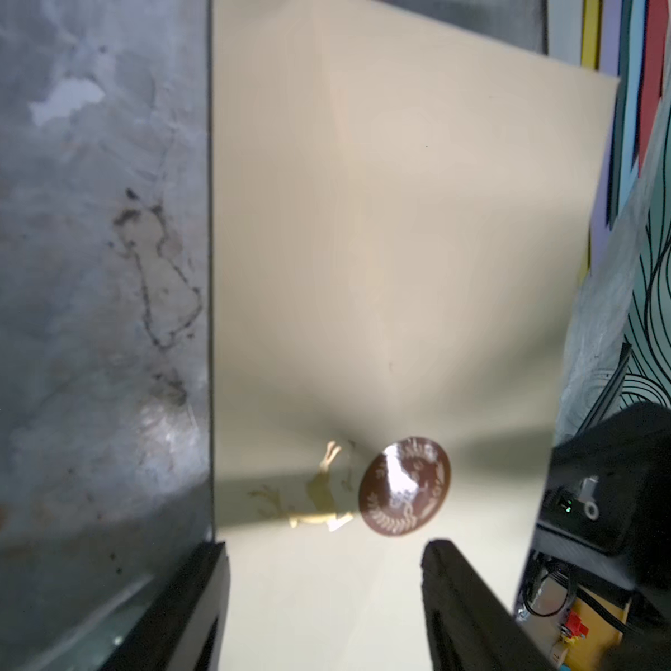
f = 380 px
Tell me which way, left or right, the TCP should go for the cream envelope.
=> Right.
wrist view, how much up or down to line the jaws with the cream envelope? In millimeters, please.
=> Up by 87 mm.
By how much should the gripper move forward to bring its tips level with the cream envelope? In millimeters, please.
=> 39 mm.
